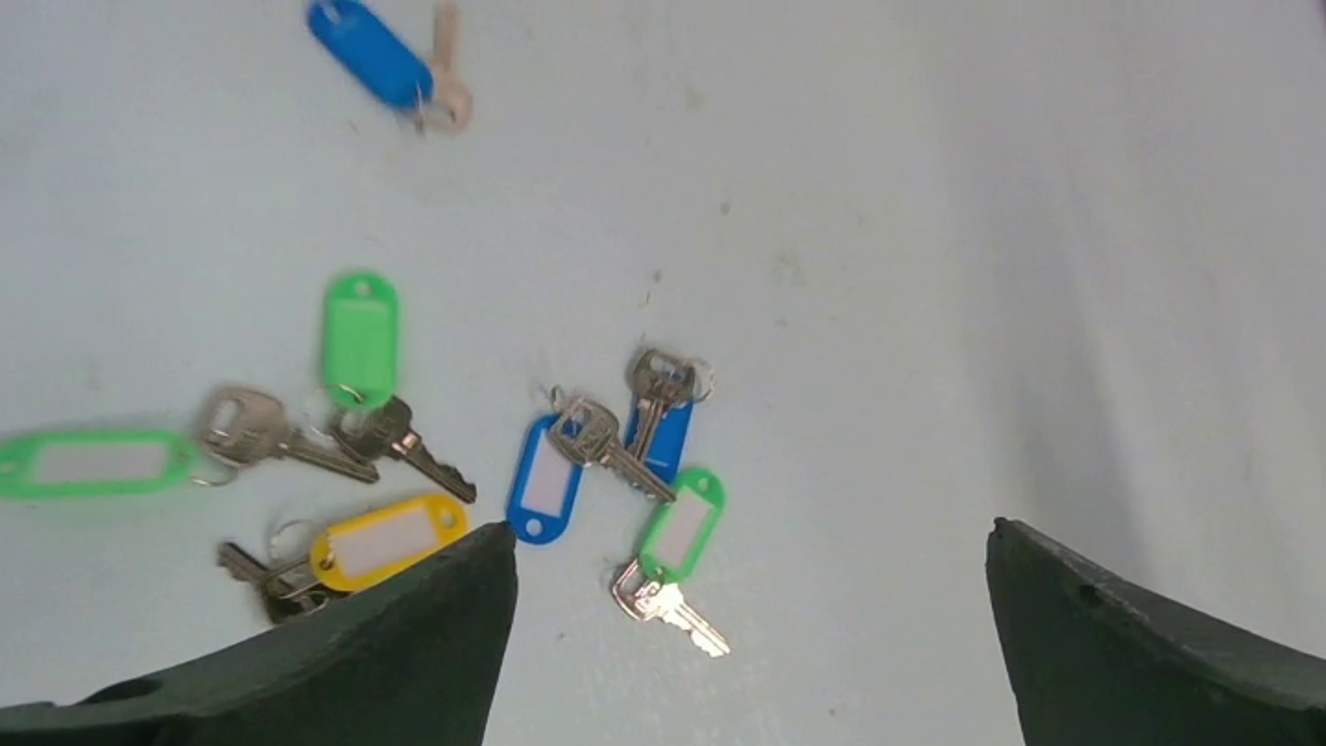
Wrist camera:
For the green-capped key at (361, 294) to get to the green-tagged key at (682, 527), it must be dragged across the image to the right.
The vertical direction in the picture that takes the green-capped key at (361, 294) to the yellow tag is down.
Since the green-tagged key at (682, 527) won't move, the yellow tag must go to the right in the image to meet it.
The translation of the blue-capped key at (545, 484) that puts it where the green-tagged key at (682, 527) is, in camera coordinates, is 48 mm to the right, 17 mm down and 20 mm forward.
